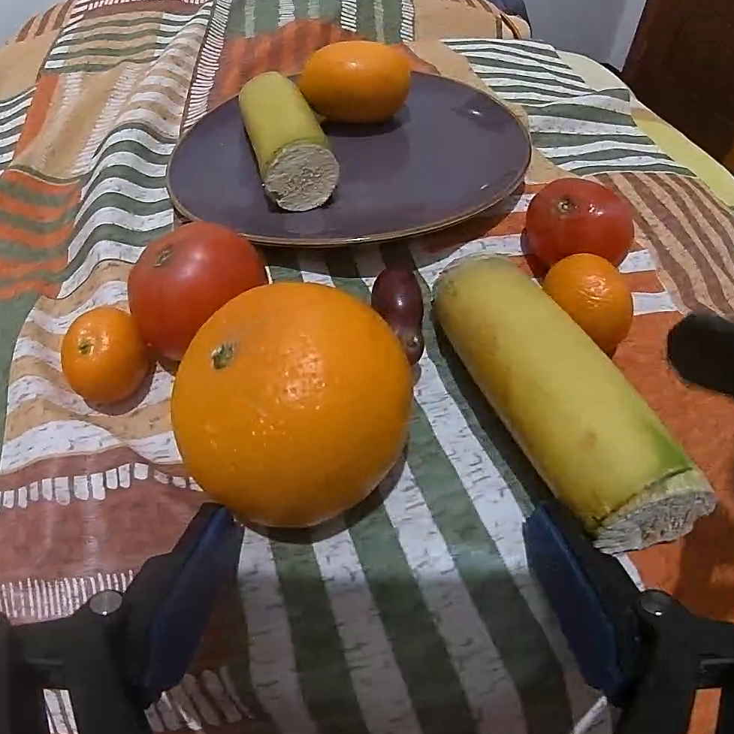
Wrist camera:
**would the large orange be more than 4 centimetres across
A) Yes
B) No**
A

**Tell me the distance from the camera to the purple plate.
A) 22.1 centimetres
B) 40.5 centimetres**
A

**How far from the camera would you say the large orange is?
A) 17.5 centimetres
B) 10.0 centimetres**
B

